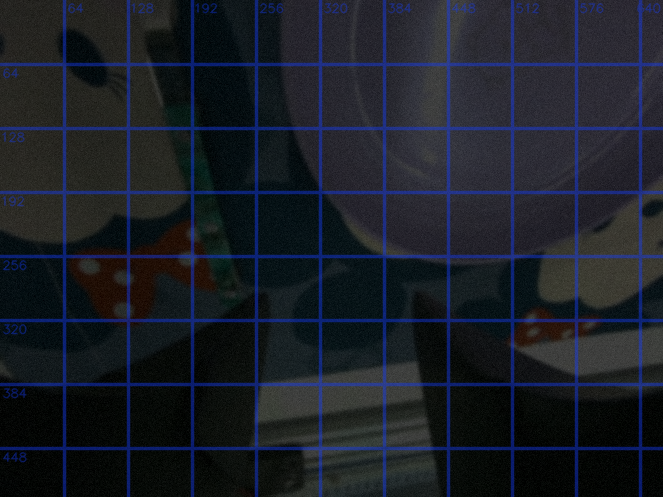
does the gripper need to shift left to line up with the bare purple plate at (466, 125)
no
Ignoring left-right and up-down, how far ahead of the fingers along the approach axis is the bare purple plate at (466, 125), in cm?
8.2
